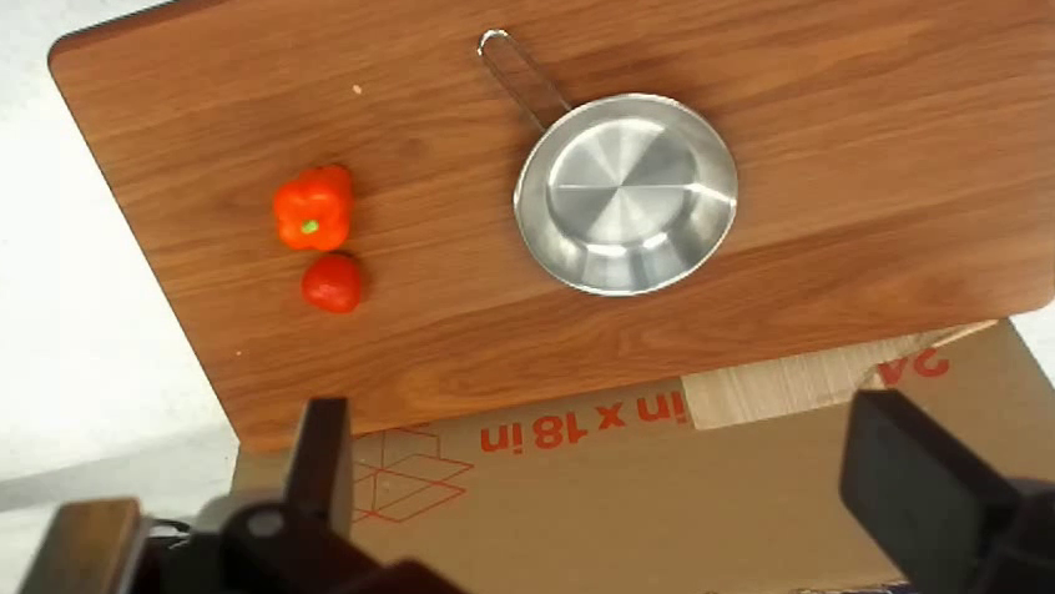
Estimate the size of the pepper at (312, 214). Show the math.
Actual span: about 4.9 cm
Edge pixels: (312, 169), (312, 248)
Span in the image = 248 - 169 = 79 px
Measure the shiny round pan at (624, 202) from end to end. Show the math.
Actual span: about 13.5 cm
Edge pixels: (520, 228), (732, 161)
Span in the image = sqrt((732 - 520)^2 + (228 - 161)^2) = 222 px
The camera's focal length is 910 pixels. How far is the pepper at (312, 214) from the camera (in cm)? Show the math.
Distance from the camera = focal length * actual span / span in the image = 910 * 4.9 / 79 = 56.4 cm
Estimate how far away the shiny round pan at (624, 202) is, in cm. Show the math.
Distance from the camera = focal length * actual span / span in the image = 910 * 13.5 / 222 = 55.3 cm
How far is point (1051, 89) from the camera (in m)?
0.54
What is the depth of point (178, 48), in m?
0.56
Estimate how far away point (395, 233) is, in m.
0.62
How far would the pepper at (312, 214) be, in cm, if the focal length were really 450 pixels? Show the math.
Distance from the camera = focal length * actual span / span in the image = 450 * 4.9 / 79 = 27.9 cm
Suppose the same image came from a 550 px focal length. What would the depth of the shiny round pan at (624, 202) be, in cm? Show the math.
Distance from the camera = focal length * actual span / span in the image = 550 * 13.5 / 222 = 33.4 cm
